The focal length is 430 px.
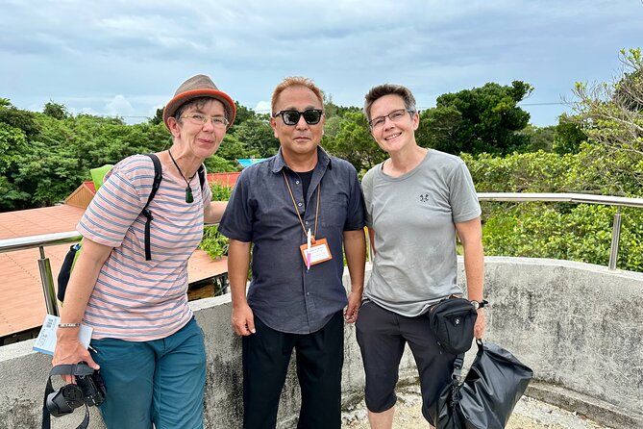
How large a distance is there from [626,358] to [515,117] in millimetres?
23214

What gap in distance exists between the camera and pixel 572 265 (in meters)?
2.75

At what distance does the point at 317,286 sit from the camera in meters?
1.95

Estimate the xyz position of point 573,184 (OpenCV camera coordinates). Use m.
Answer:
(3.57, -0.43, 6.14)

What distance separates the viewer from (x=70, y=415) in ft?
6.05

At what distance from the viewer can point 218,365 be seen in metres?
2.24

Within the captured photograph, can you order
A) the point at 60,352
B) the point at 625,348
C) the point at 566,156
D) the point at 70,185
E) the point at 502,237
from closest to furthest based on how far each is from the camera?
the point at 60,352
the point at 625,348
the point at 502,237
the point at 566,156
the point at 70,185

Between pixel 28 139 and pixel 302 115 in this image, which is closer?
pixel 302 115

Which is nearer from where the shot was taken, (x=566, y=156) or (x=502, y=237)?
(x=502, y=237)

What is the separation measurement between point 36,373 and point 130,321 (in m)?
0.55

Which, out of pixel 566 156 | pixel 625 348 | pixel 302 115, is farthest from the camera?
pixel 566 156

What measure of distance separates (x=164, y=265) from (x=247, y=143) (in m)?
43.0

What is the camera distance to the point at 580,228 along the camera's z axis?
15.5 feet

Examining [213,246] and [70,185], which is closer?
[213,246]

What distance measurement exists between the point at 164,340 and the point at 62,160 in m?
27.9

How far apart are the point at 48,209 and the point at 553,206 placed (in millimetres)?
15912

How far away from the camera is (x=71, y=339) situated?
1445 millimetres

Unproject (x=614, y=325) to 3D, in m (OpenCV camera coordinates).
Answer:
(1.75, 0.66, 2.59)

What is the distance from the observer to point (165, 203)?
155cm

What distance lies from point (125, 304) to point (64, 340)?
0.21m

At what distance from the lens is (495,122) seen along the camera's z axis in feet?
75.2

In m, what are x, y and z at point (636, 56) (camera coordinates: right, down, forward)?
(4.69, -2.35, 6.45)

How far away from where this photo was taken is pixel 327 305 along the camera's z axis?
1.97 metres
